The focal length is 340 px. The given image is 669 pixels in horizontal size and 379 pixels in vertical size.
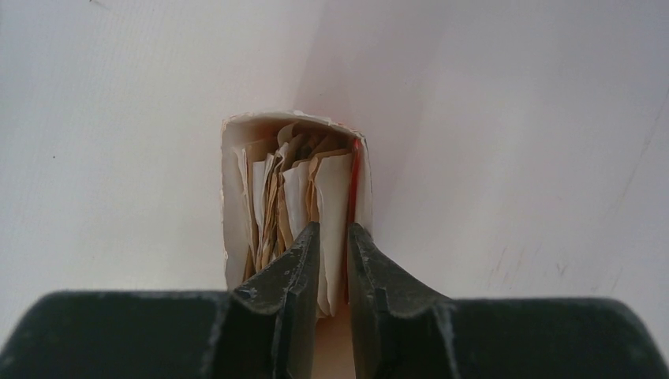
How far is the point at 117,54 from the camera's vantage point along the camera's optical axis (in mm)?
239

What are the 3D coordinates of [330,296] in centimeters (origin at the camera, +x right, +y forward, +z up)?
(-0.3, 15.8, -5.0)

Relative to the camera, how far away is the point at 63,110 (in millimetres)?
241

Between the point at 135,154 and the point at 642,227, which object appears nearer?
the point at 135,154

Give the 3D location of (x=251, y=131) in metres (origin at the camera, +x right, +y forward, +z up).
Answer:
(-0.035, 0.140, 0.024)

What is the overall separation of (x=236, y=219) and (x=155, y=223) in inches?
6.06

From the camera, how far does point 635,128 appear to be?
0.272 metres

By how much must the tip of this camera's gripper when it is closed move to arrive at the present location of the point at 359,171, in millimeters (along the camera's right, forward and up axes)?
(12, 10, 25)

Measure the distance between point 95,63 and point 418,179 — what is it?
25.0 centimetres

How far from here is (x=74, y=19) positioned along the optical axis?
234mm

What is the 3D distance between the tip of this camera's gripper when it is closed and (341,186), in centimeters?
1.9

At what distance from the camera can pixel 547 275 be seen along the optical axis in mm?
283

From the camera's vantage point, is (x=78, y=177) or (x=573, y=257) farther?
(x=573, y=257)

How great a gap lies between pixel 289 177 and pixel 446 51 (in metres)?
0.182

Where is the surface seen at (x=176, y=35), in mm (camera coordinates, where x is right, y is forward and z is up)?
(-115, 240, 110)

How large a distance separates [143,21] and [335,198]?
202 millimetres

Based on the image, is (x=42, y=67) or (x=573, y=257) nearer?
(x=42, y=67)

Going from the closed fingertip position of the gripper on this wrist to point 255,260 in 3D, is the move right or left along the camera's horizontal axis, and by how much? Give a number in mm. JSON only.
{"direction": "left", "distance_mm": 33}

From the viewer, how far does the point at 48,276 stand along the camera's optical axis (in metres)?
0.256

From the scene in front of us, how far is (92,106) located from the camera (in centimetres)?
24.2

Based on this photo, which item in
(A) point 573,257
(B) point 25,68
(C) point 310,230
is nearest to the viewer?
(C) point 310,230

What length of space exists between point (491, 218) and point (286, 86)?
19.0cm

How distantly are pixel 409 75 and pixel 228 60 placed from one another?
5.26 inches

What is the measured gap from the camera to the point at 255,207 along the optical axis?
0.461 ft

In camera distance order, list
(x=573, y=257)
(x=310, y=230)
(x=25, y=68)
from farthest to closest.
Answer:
(x=573, y=257) → (x=25, y=68) → (x=310, y=230)

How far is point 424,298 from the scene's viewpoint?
0.234 ft

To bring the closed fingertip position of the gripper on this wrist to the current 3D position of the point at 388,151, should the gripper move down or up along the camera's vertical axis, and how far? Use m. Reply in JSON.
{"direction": "up", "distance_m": 0.046}
